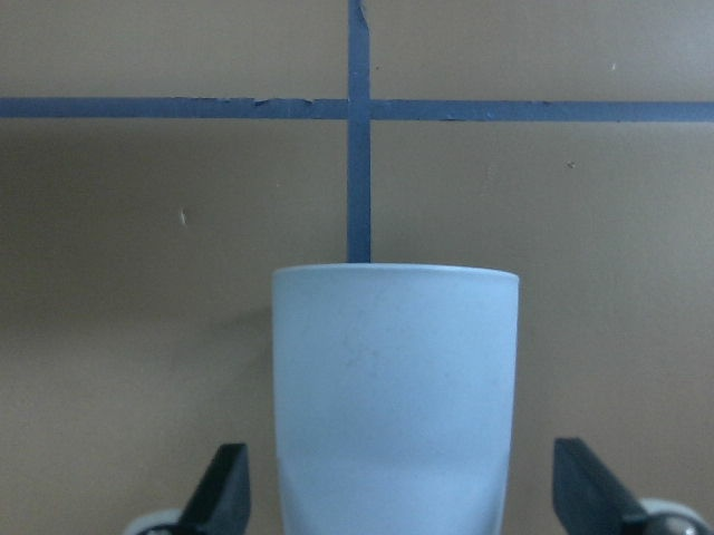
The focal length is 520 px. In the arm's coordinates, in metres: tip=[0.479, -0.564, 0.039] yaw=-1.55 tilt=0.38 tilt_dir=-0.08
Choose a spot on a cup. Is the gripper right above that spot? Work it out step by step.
Cup: at (395, 353)
Going straight down, the gripper lands at: (397, 455)
Gap right in the image ≈ -0.004 m
Gap up in the image ≈ 0.026 m
Image right, in the arm's axes = (cos(yaw), sin(yaw)) = (cos(-1.55), sin(-1.55)) = (0.021, -1.000)
Image up, in the arm's axes = (-sin(yaw), cos(yaw)) = (1.000, 0.021)
Move = gap right * image right + gap up * image up = -0.004 * (0.021, -1.000) + 0.026 * (1.000, 0.021) = (0.026, 0.005) m
Target = tip + move = (0.479, -0.564) + (0.026, 0.005) = (0.505, -0.559) m
Distance to move = sqrt(0.026^2 + 0.005^2) = 0.026 m
Lined up (within 0.02 m)? 0.026 >= 0.02, so no
